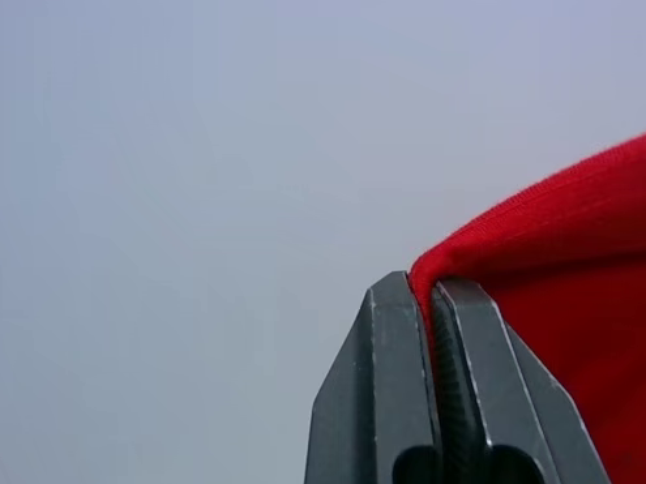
Prompt: Guess how far the spot at (x=607, y=165) is from the lens.
Response: 0.086 meters

Prompt: Given 0.14 meters, is the spot at (x=503, y=334) nearer the camera than that?
Response: yes

Prompt: Tell me the distance from the viewpoint to the spot at (x=529, y=278).
Response: 0.094 meters

Prompt: Please verify whether the lens is less than 0.05 meters from the spot at (x=526, y=210).
Response: no

Prompt: Estimate the distance from the camera to the spot at (x=330, y=467).
Response: 0.061 meters

